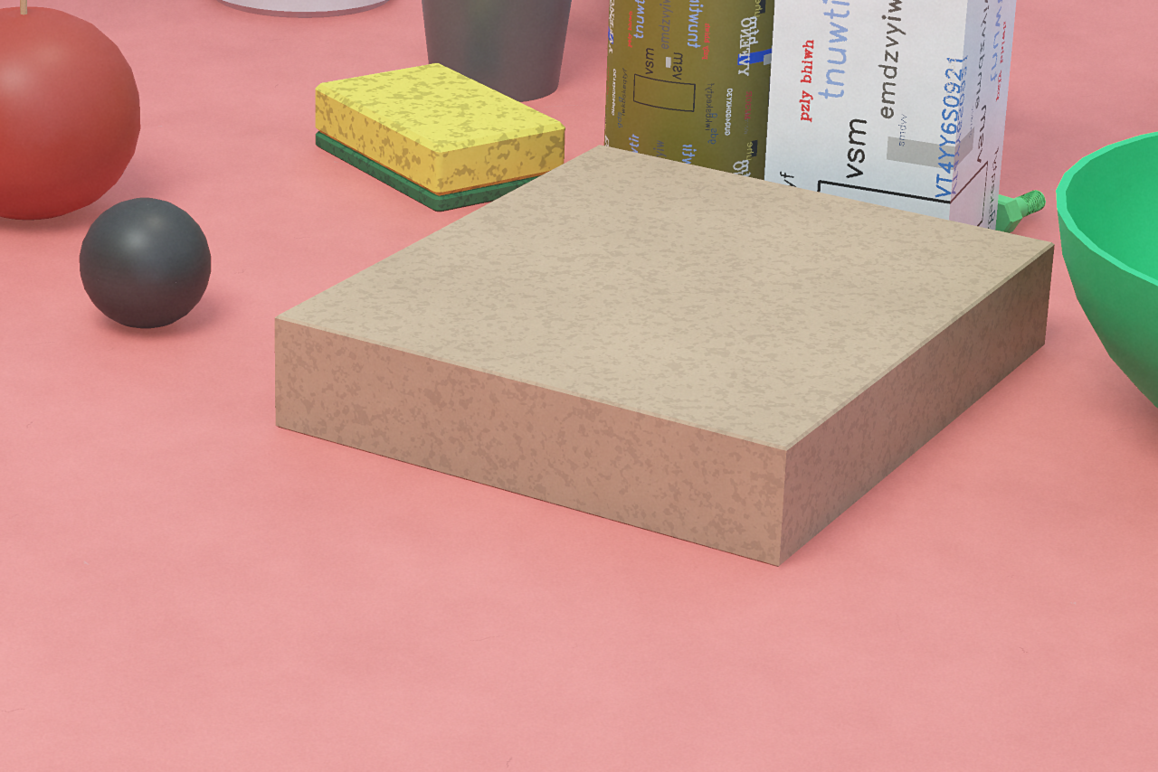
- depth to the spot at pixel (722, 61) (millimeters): 1067
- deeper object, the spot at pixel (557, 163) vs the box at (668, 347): spot at pixel (557, 163)
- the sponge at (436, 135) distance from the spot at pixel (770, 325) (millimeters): 233
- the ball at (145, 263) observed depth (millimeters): 970
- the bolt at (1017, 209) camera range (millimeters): 1103
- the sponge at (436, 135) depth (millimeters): 1109
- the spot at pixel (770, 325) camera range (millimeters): 917
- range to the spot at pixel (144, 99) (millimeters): 1218
